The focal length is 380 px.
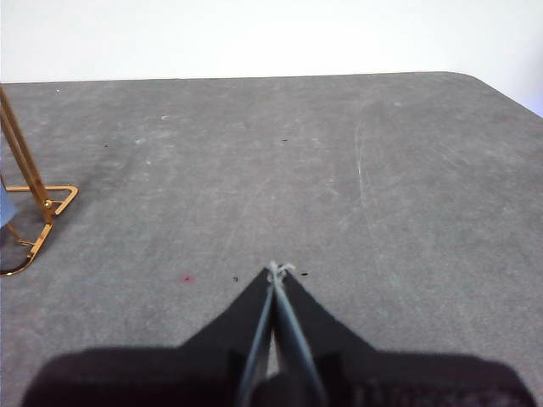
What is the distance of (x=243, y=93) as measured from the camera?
638 millimetres

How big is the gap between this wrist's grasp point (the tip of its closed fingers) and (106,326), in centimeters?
18.1

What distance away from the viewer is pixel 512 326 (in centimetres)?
25.5

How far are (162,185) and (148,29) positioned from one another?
1.300ft

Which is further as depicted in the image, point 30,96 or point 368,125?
point 30,96

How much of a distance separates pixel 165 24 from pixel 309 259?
0.544 metres

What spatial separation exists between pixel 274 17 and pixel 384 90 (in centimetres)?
22.9

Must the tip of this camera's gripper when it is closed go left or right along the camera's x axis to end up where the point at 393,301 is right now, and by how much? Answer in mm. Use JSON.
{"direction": "right", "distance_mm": 80}

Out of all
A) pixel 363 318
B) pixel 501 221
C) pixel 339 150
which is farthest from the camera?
pixel 339 150

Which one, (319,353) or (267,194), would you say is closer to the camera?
(319,353)

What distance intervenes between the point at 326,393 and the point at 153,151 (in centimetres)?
43.8

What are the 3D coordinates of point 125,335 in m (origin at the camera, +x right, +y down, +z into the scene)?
(-0.099, 0.086, 0.248)

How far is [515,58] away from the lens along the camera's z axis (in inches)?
28.41

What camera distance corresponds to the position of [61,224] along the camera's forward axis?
0.343 m

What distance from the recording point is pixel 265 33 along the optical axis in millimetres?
679

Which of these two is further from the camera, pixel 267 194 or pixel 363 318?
pixel 267 194

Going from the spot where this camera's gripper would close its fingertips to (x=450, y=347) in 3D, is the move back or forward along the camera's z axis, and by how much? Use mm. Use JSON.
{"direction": "forward", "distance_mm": 118}

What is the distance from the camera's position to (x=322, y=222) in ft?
1.137

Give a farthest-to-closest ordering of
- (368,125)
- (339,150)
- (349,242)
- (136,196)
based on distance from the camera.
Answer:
(368,125), (339,150), (136,196), (349,242)

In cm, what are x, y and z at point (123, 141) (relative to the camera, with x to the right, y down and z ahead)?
(-19.6, -7.7, 48.5)

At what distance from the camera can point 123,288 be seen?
0.920 feet

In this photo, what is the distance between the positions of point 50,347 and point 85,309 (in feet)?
0.104

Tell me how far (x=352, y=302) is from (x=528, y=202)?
0.742 ft

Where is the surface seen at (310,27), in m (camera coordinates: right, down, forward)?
(0.056, -0.309, 0.679)

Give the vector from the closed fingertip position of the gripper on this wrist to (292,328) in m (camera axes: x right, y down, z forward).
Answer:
(0.002, 0.001, -0.032)

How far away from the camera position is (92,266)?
0.980ft

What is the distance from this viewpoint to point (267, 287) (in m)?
0.110
